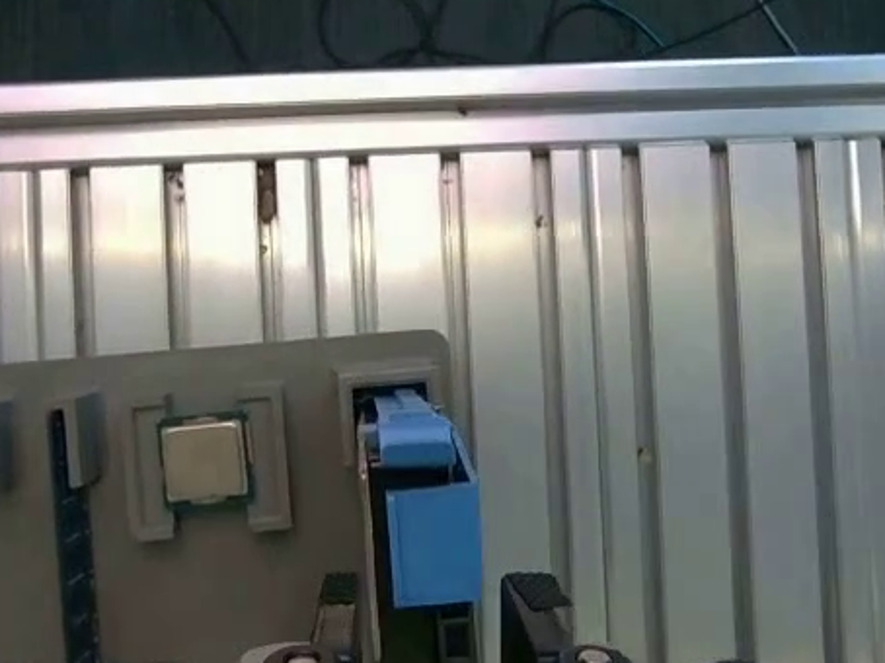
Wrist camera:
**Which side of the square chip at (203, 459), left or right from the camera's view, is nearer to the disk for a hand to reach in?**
right

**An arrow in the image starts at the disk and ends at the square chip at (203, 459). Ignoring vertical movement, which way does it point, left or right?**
left

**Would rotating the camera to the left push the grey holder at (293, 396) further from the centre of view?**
no

